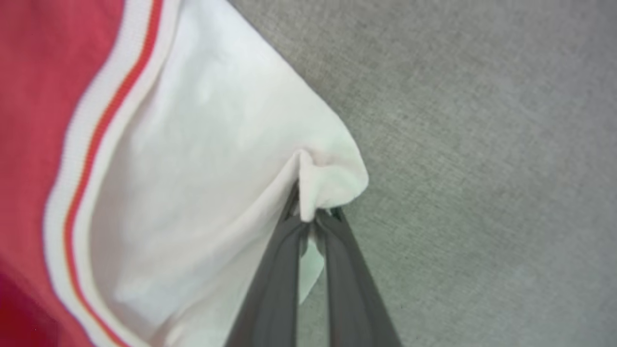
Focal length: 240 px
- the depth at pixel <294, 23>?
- Roughly 7.5 cm.
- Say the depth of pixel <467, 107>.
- Roughly 8.8 cm.
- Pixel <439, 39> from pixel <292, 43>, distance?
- Roughly 5.1 cm.
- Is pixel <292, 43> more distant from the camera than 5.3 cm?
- Yes.
